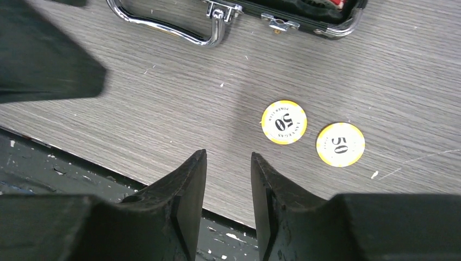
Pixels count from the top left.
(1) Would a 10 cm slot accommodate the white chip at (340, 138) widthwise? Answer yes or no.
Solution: Yes.
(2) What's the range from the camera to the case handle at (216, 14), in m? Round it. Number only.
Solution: 0.18
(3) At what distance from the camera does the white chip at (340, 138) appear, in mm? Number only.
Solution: 204
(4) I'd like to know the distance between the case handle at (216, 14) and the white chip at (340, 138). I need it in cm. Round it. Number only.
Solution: 14
